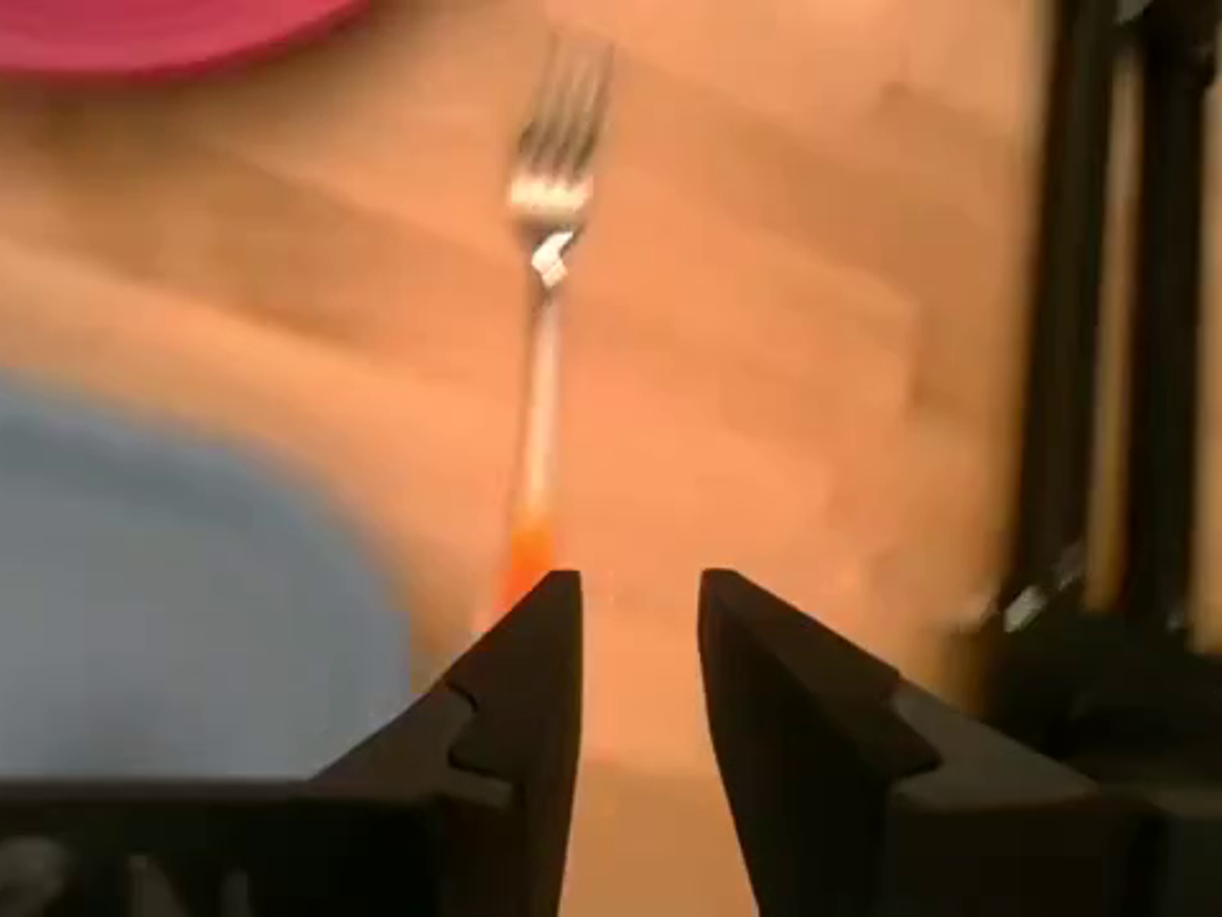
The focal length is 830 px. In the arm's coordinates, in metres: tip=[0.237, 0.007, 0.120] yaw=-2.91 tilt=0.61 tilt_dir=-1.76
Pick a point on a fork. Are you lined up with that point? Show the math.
Fork: at (538, 357)
Spot straight below the gripper: (480, 611)
Error right in the image: about 0.018 m
Error up in the image: about 0.079 m
Image right, in the arm's axes = (cos(yaw), sin(yaw)) = (cos(-2.91), sin(-2.91)) = (-0.973, -0.230)
Image up, in the arm's axes = (-sin(yaw), cos(yaw)) = (0.230, -0.973)
Move = error right * image right + error up * image up = 0.018 * (-0.973, -0.230) + 0.079 * (0.230, -0.973) = (0.001, -0.081) m
Goal = tip + move = (0.237, 0.007) + (0.001, -0.081) = (0.238, -0.074) m
Distance to move = sqrt(0.001^2 + (-0.081)^2) = 0.081 m
Lined up (within 0.02 m)? 0.081 >= 0.02, so no
